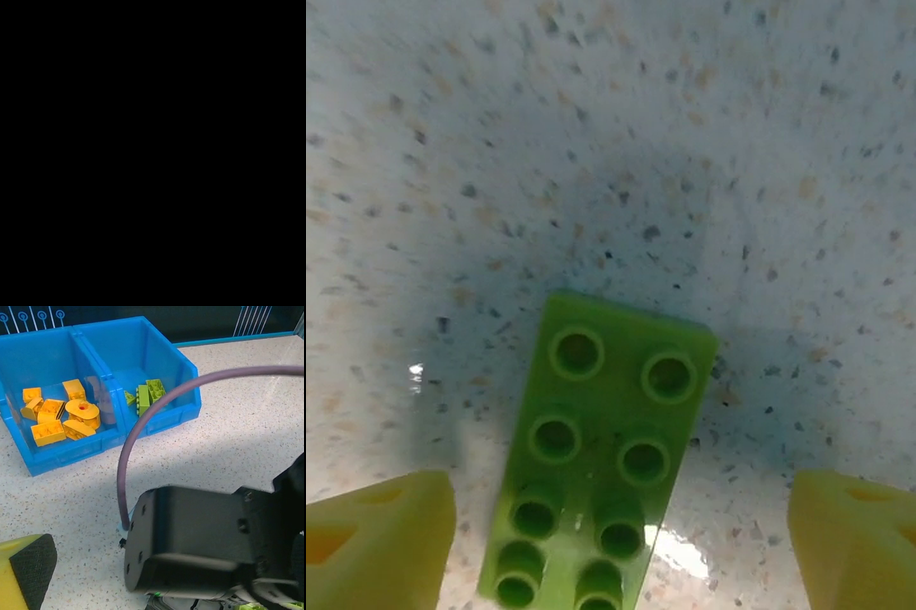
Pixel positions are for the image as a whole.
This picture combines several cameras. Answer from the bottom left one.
Question: I'm aiming for the blue tray @ column 63, row 458: left or right from here?
Answer: left

Question: Robot, how far forward along the approach axis is the blue tray @ column 63, row 458 from your fingertips?
Answer: approximately 10.3 inches

